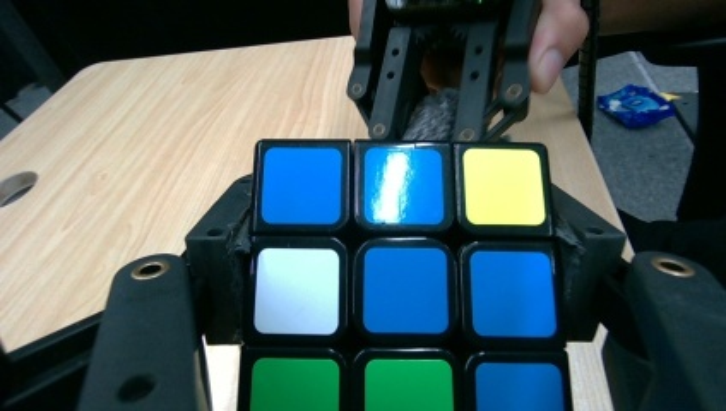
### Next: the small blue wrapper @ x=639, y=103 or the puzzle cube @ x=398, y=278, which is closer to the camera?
The puzzle cube

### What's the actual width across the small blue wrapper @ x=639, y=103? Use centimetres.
19.8 cm

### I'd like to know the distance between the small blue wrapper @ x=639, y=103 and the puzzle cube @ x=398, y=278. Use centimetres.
164.4 cm

